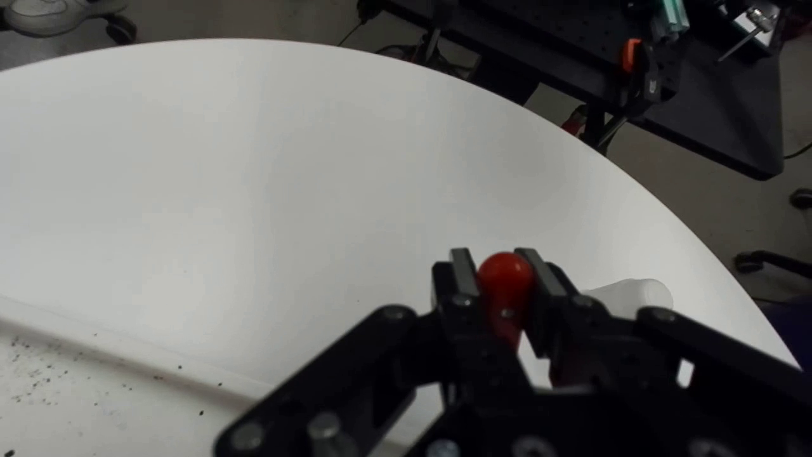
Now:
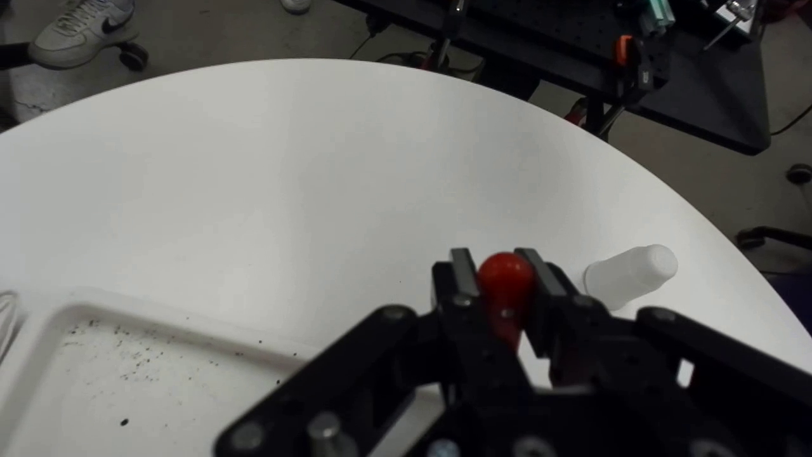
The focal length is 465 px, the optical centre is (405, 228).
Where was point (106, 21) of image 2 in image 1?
out of view
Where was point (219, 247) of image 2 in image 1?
[150, 250]
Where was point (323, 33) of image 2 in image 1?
[322, 20]
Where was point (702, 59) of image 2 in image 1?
[716, 72]
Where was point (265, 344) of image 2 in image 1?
[186, 370]
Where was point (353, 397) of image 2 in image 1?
on the gripper
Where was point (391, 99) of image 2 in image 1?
[368, 93]
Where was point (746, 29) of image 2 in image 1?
[765, 41]
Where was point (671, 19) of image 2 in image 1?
[685, 24]
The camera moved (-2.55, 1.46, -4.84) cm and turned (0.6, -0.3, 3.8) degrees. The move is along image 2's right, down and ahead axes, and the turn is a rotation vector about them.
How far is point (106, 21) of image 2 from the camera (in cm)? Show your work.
In image 1: out of view, so can't triangulate
Depth ≈ 99.3 cm
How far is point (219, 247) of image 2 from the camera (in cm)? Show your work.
In image 1: (150, 250)
Lens distortion: small
With the camera's turn undone = (150, 250) rotated by (-0.6, 0.3, -3.8) degrees = (155, 272)
Disparity in x = 155 − 219 = -64 px
Pixels from centre = 155 − 405 = -250 px
Depth = (focal length × move right − pixels from centre × move ahead) ÷ disparity = (465 × (-2.55) − (-250) × (-4.84)) ÷ (-64) = (-1185.75 − 1210) ÷ (-64) = -2395.75 ÷ (-64) = 37.4 cm
